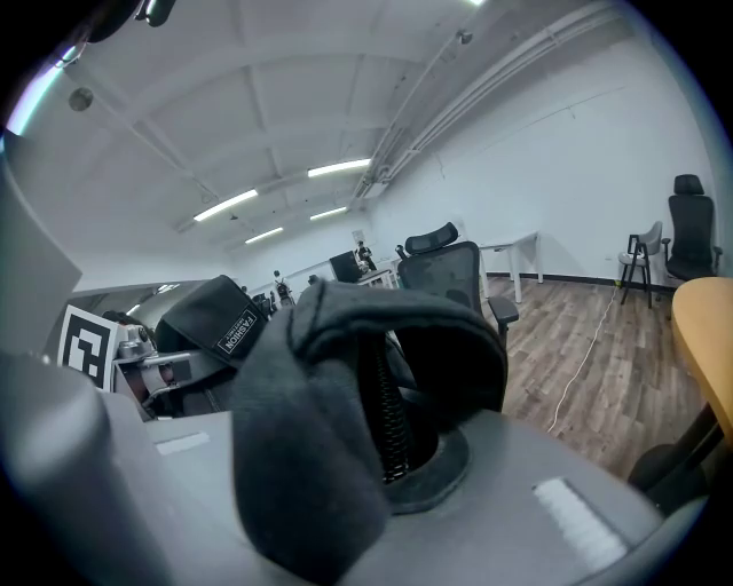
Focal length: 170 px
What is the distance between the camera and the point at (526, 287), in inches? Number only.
76.8
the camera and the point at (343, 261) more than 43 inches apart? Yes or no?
Yes
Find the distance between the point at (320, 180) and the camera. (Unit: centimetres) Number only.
411.7
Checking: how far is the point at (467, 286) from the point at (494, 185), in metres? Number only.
2.532
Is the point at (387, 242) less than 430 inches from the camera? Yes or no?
Yes
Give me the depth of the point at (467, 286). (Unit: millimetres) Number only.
923
